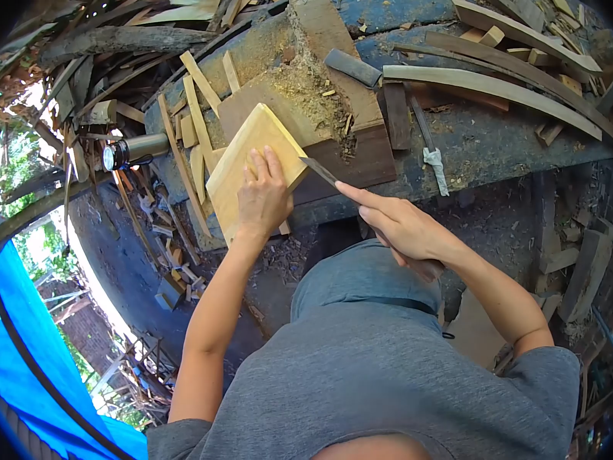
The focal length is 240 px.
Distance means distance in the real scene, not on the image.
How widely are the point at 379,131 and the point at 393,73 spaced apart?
15.0cm

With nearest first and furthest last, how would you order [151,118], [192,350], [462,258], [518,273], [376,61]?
[462,258]
[192,350]
[376,61]
[151,118]
[518,273]

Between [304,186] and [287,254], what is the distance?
97.3 centimetres

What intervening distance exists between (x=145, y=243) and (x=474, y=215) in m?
2.034

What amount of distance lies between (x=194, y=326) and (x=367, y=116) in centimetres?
44.1

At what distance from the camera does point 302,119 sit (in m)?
0.407

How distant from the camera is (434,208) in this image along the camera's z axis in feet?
3.618

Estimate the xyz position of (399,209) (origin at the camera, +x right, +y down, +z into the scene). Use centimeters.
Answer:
(11.0, -2.5, 26.4)

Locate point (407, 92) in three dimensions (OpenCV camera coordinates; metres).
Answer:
(0.239, -0.330, 0.454)

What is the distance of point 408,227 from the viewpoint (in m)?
0.250

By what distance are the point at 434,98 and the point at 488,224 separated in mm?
980

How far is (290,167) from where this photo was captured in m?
0.372

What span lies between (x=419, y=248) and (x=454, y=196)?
102.2 centimetres

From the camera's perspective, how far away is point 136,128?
1.251 m

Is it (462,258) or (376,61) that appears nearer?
(462,258)

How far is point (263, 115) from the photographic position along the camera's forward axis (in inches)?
15.41

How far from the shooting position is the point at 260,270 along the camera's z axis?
1.634m

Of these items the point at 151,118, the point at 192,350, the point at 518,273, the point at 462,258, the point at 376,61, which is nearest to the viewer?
the point at 462,258

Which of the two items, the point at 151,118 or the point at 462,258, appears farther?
the point at 151,118

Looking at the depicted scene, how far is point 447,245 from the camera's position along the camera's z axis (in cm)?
23.5

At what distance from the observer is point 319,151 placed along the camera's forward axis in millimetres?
445

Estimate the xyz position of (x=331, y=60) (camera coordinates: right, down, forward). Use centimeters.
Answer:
(4.2, -29.9, 33.5)

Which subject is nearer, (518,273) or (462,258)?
(462,258)
